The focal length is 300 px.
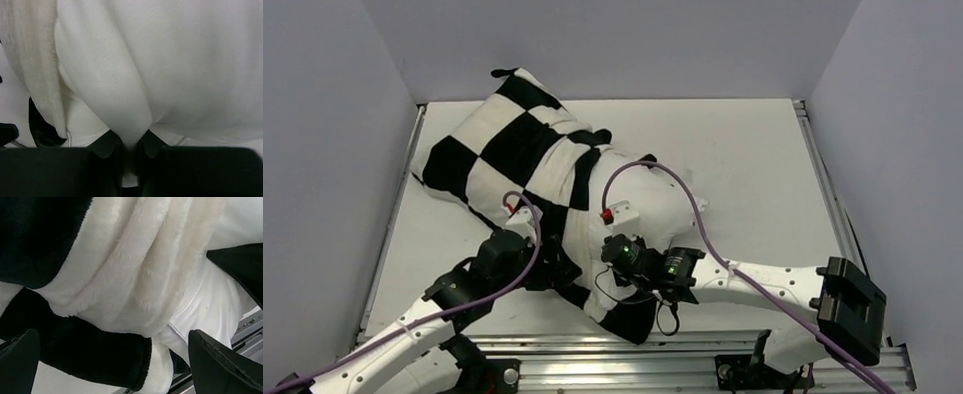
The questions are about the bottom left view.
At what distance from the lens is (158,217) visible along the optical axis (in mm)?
134

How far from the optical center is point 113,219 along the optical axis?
5.23 inches

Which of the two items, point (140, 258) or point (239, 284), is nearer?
point (140, 258)

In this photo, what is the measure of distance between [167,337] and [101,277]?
76 millimetres

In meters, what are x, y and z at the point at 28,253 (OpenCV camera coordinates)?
(-0.046, -0.019, 0.132)

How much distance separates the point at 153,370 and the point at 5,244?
5.66 inches

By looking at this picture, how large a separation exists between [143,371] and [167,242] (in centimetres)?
10.5

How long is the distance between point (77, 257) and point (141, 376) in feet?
0.355

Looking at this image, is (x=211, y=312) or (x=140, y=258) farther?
(x=211, y=312)

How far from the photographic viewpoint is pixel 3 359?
0.339 ft

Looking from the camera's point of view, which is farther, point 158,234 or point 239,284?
point 239,284

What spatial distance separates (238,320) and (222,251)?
60 millimetres

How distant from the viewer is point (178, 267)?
161 millimetres

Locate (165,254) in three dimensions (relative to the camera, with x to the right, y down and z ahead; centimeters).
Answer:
(1.6, -2.0, 14.9)

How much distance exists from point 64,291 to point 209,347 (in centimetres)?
8.3

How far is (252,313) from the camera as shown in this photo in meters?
0.410

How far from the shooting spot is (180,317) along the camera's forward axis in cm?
19.8

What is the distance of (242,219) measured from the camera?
15.9 centimetres

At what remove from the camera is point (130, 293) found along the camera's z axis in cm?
16.6

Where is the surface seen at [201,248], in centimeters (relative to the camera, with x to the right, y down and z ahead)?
(3.5, -2.4, 15.5)

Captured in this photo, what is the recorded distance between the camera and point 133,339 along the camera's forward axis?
0.693 ft
